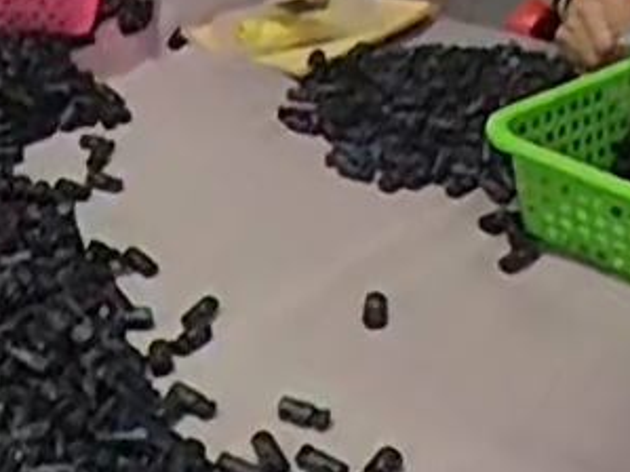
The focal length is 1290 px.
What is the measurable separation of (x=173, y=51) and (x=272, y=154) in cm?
20.2

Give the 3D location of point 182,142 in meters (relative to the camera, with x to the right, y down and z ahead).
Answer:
(-0.100, -0.071, 0.965)

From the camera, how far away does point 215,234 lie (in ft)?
2.739

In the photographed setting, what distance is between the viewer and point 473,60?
99.7 centimetres

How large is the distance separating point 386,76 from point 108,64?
0.785ft

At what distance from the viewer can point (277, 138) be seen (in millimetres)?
1002

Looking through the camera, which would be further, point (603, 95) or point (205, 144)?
point (205, 144)

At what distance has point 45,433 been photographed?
0.609m

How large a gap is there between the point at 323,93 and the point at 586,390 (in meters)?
0.368

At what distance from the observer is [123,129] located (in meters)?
0.994

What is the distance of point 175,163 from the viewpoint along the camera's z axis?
932mm

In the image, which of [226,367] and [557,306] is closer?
[226,367]

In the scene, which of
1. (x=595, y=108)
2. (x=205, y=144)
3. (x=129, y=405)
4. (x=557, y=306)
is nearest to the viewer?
(x=129, y=405)

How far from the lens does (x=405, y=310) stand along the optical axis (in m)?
0.769

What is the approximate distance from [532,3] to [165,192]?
457mm

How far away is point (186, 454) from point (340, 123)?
16.88 inches

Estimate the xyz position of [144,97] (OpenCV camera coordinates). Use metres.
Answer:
(-0.138, -0.111, 1.033)

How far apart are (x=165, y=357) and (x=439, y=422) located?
0.156 metres

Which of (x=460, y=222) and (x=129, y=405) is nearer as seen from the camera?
(x=129, y=405)

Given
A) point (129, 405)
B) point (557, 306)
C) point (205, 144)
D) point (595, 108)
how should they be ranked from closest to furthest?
point (129, 405) < point (557, 306) < point (595, 108) < point (205, 144)

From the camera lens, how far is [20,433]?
1.990 feet

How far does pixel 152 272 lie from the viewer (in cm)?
80.3

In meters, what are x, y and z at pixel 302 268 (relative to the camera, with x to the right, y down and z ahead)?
(-0.008, 0.021, 0.812)
